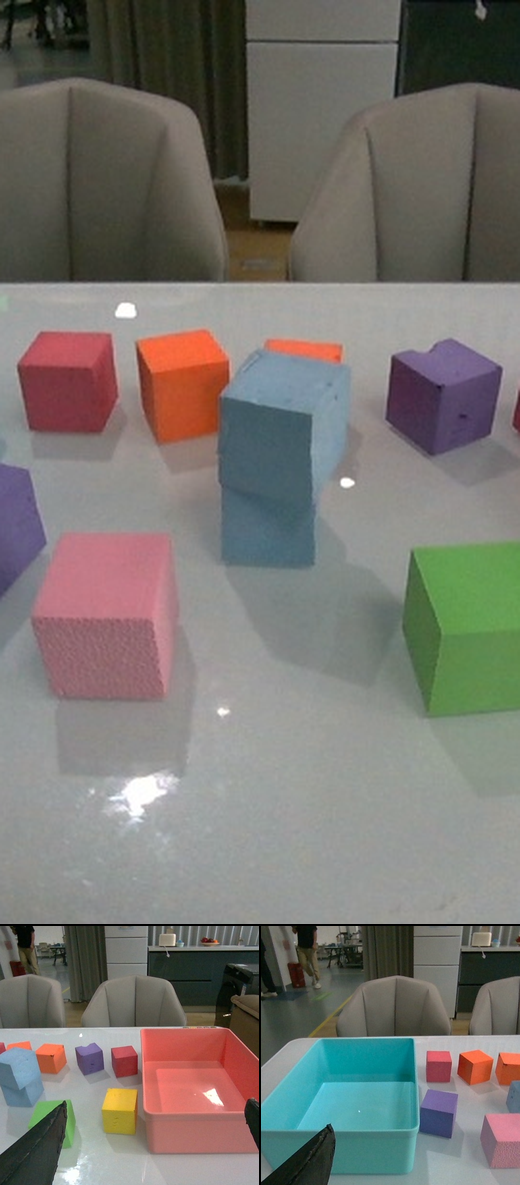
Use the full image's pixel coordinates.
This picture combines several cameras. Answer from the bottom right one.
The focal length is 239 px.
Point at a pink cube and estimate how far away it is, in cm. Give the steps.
Position in the image: (504, 1139)
Endpoints: (504, 1113), (506, 1167)
Span in pixels = sqrt((506 - 504)^2 + (1167 - 1113)^2) = 54 px
True span ≈ 8.4 cm
Depth = focal length * true span / span in pixels = 239 * 8.4 / 54 = 37.2 cm
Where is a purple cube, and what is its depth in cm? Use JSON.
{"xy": [438, 1113], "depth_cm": 40.7}
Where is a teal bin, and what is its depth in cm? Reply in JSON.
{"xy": [371, 1153], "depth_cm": 33.4}
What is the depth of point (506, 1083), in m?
0.577
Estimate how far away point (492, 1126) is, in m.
0.369
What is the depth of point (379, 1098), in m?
0.545
